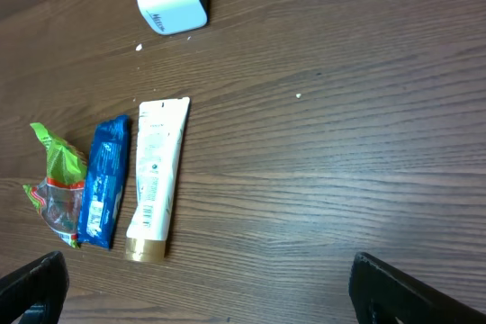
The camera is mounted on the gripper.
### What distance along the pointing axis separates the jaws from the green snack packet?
about 265 mm

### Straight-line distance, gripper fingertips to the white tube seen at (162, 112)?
about 325 mm

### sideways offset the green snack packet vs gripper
left by 209 mm

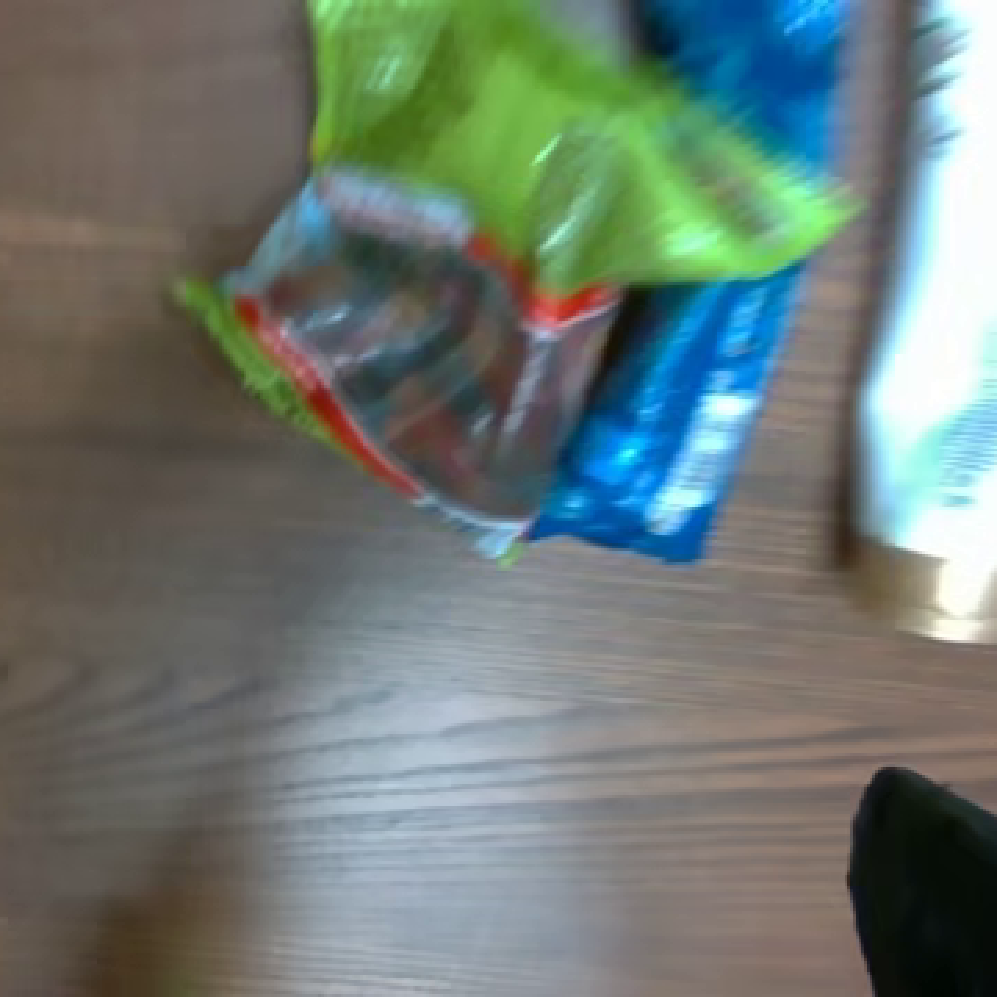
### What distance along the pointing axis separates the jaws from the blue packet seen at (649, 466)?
about 174 mm

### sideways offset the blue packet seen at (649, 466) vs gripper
right by 85 mm

